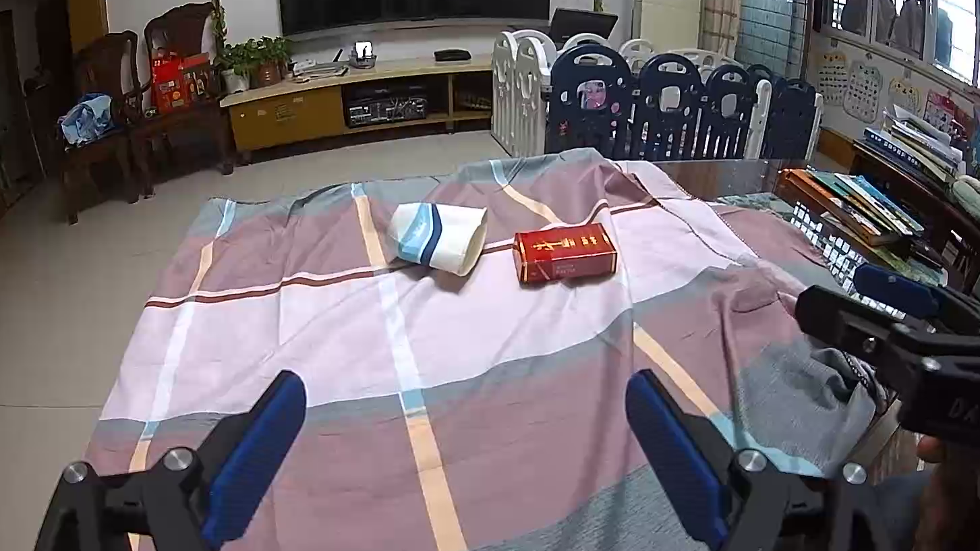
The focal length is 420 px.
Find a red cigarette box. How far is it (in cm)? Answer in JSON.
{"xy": [565, 252], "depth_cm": 37.1}
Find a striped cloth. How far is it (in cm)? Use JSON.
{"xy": [413, 400], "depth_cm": 27.1}
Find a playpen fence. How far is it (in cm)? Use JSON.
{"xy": [656, 104], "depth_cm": 149.0}
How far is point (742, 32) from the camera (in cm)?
215.3
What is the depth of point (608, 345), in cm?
30.0
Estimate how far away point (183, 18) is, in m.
1.78
